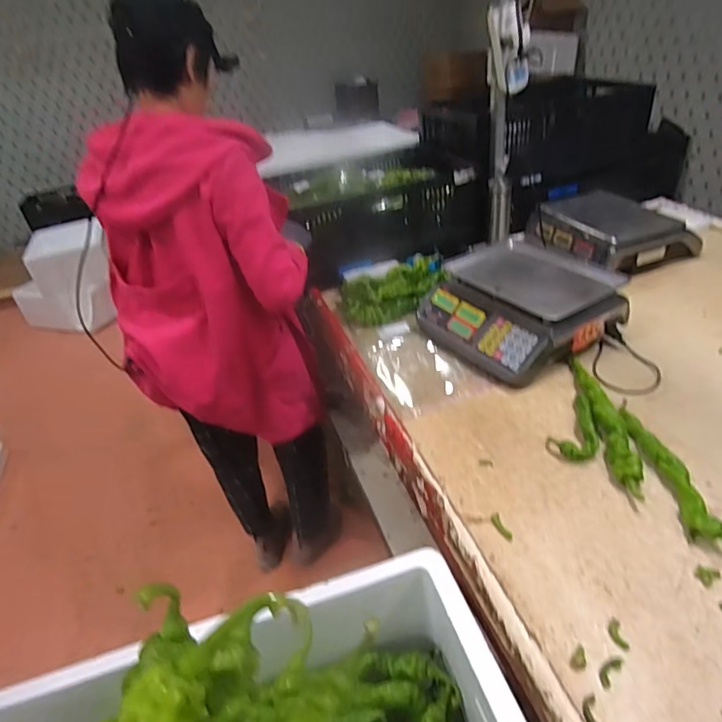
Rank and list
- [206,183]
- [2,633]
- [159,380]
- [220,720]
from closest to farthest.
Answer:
[220,720] → [206,183] → [159,380] → [2,633]

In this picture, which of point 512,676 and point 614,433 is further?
point 614,433

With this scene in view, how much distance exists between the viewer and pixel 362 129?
6.746 ft

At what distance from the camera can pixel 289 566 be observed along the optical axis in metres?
1.752

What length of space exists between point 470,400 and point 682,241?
89.6cm

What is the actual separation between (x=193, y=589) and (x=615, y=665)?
1572 millimetres

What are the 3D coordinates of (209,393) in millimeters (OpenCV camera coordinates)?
(-330, 71, 1086)

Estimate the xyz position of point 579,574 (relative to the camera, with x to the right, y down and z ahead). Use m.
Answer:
(0.290, 0.283, 0.659)

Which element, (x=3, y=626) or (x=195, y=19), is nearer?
(x=195, y=19)

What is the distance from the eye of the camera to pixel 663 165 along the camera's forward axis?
179.7 cm

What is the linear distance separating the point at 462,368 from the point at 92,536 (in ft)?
5.545

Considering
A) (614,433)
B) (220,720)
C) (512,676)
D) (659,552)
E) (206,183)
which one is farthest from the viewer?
(206,183)

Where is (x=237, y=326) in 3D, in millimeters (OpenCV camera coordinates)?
(-260, -72, 1045)

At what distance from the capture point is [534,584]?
651mm

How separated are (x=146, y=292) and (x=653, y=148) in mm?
1751

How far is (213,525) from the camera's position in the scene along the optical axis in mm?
1946

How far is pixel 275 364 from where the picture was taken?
3.833 ft

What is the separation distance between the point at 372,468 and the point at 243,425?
39.8 cm

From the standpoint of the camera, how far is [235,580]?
1.784m

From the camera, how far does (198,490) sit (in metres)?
2.062

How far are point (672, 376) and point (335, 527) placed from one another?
1.251 metres

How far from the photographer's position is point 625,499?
75.4 centimetres

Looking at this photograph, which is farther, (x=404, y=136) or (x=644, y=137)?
(x=404, y=136)
